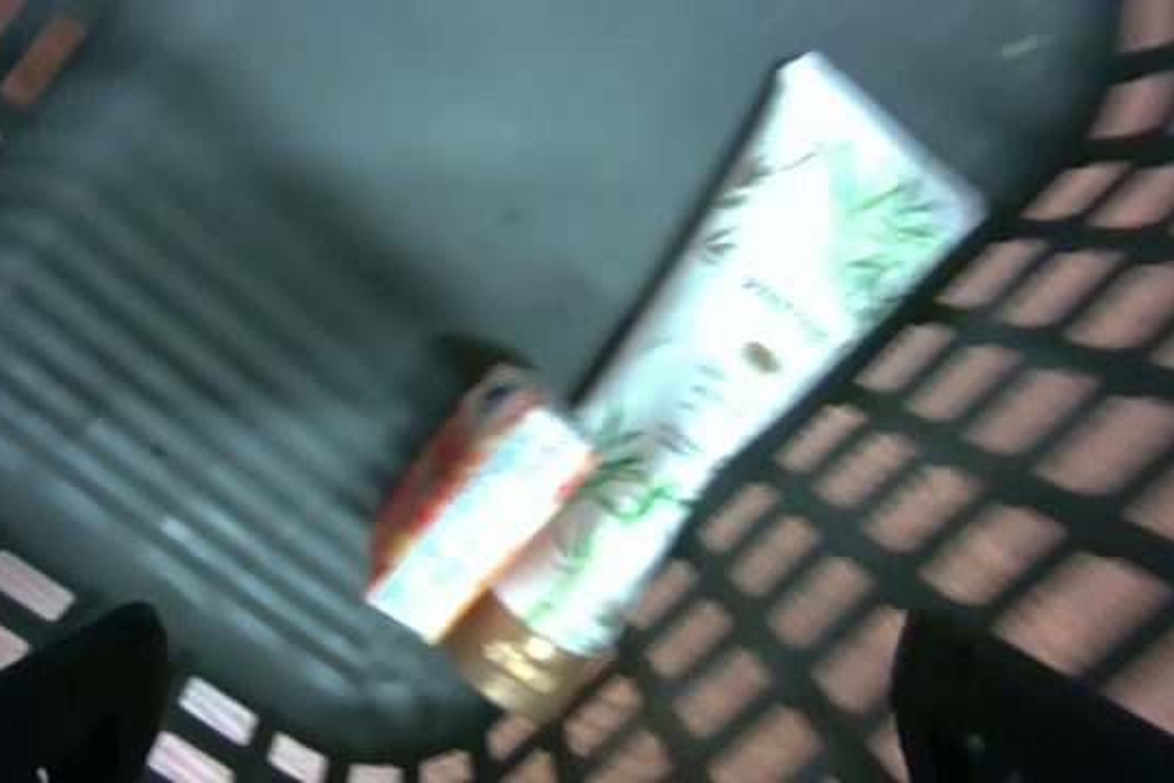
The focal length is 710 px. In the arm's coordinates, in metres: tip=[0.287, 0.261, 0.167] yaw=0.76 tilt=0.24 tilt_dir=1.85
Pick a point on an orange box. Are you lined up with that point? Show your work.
Orange box: at (507, 457)
Where the gripper would land: (472, 427)
Offset right in the picture ≈ 0.009 m
Offset up in the picture ≈ -0.005 m
Picture right, in the arm's axes = (cos(yaw), sin(yaw)) = (cos(0.76), sin(0.76)) = (0.725, 0.689)
Picture up, in the arm's axes = (-sin(yaw), cos(yaw)) = (-0.689, 0.725)
Move = offset right · picture right + offset up · picture up = 0.009 · (0.725, 0.689) + (-0.005) · (-0.689, 0.725) = (0.010, 0.003) m
New position = tip + move = (0.287, 0.261) + (0.010, 0.003) = (0.297, 0.264) m
Length of the move = √(0.010² + 0.003²) = 0.010 m
Lined up (within 0.02 m)? 0.010 < 0.02, so yes
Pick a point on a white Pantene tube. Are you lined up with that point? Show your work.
White Pantene tube: at (842, 214)
Where the gripper would land: (472, 427)
Offset right in the picture ≈ 0.112 m
Offset up in the picture ≈ 0.059 m
Picture right, in the arm's axes = (cos(yaw), sin(yaw)) = (cos(0.76), sin(0.76)) = (0.725, 0.689)
Picture up, in the arm's axes = (-sin(yaw), cos(yaw)) = (-0.689, 0.725)
Move = offset right · picture right + offset up · picture up = 0.112 · (0.725, 0.689) + 0.059 · (-0.689, 0.725) = (0.041, 0.120) m
New position = tip + move = (0.287, 0.261) + (0.041, 0.120) = (0.328, 0.381) m
Length of the move = √(0.041² + 0.120²) = 0.127 m
Lined up (within 0.02 m)? 0.127 ≥ 0.02, so no
